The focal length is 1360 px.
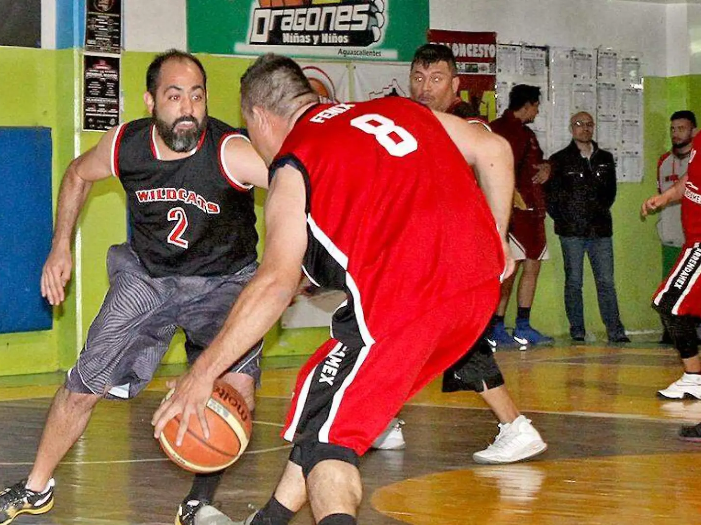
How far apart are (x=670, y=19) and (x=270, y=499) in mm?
12961

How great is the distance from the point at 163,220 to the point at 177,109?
1.60 ft

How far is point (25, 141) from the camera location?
464 inches

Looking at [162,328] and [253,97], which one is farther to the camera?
[162,328]

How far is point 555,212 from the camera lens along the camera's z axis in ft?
48.3

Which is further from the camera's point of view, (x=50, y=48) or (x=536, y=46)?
(x=536, y=46)

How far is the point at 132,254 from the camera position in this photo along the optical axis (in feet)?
20.0

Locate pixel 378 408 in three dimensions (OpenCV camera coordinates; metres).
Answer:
(0.09, 0.45, 4.20)

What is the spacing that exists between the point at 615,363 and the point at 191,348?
683 cm

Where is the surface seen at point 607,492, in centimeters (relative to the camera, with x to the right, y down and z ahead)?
(120, 107, 637)

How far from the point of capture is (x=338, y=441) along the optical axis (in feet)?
13.6

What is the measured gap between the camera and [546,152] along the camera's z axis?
15.4 metres

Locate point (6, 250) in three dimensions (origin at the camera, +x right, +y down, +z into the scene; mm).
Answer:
(-2982, -100, 11743)

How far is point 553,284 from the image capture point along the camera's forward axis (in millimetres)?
15436

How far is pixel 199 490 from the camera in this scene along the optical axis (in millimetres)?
5751

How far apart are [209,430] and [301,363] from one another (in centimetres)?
789

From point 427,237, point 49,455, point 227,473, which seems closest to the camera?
point 427,237

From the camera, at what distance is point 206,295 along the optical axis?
19.6ft

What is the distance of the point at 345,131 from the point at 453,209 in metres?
0.43

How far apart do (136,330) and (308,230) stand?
196 cm

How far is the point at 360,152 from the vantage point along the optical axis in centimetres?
421

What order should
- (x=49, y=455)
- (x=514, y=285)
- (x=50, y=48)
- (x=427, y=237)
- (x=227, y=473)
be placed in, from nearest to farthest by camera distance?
(x=427, y=237) → (x=49, y=455) → (x=227, y=473) → (x=50, y=48) → (x=514, y=285)

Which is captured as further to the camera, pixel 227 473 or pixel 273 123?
pixel 227 473
